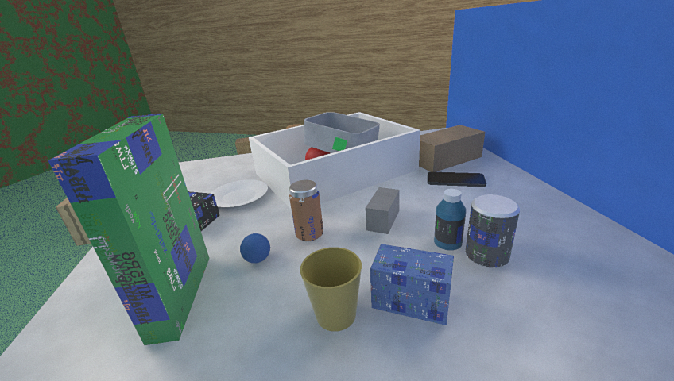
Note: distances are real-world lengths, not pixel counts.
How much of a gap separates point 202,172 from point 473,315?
905mm

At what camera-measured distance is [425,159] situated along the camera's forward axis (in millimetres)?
936

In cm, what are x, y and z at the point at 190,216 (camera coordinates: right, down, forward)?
(-26.2, 4.6, 57.7)

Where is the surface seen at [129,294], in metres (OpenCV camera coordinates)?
(-0.277, 0.139, 0.431)

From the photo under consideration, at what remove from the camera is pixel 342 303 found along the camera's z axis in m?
0.438

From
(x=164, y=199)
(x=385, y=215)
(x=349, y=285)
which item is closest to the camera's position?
(x=349, y=285)

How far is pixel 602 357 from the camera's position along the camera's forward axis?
0.406 meters

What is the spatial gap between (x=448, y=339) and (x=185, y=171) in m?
0.955

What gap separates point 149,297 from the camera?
0.436 m

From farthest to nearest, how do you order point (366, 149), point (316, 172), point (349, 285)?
point (366, 149) → point (316, 172) → point (349, 285)

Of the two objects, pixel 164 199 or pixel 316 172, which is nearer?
pixel 164 199

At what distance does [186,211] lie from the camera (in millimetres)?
562

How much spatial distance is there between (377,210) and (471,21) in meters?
0.771

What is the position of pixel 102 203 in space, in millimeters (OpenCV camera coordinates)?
(-268, 15, 370)

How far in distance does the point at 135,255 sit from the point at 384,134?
0.787m

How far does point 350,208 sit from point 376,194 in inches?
3.58

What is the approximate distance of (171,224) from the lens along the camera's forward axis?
0.498 meters

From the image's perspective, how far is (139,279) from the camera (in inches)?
16.61

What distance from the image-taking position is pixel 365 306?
1.667 ft

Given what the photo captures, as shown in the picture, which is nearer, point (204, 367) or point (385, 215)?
point (204, 367)

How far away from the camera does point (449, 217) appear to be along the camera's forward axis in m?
0.582

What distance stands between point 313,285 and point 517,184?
2.130 feet

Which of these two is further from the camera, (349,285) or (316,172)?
(316,172)
